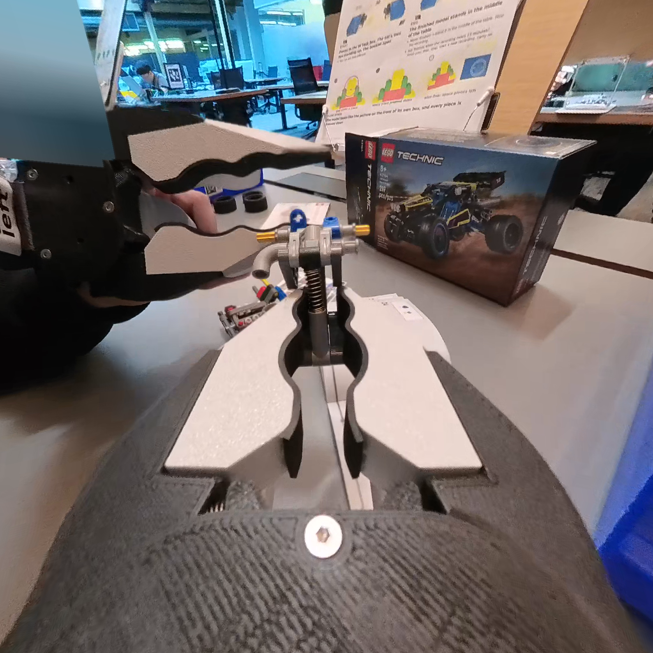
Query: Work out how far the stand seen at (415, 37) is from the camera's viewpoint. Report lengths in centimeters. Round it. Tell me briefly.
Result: The camera is separated from the stand seen at (415, 37) by 42 cm.
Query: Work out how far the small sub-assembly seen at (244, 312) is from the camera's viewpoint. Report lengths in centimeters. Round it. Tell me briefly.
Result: The camera is separated from the small sub-assembly seen at (244, 312) by 32 cm.
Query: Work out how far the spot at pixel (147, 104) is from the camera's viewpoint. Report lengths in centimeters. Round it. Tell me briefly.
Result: The camera is separated from the spot at pixel (147, 104) by 355 cm.
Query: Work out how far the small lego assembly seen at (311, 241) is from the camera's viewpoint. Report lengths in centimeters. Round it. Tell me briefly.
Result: The camera is separated from the small lego assembly seen at (311, 241) by 12 cm.
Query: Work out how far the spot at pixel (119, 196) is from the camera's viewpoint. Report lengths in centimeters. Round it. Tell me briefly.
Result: The camera is separated from the spot at pixel (119, 196) by 16 cm.
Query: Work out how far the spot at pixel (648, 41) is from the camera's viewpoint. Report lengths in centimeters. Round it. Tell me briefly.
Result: The camera is separated from the spot at pixel (648, 41) by 105 cm.
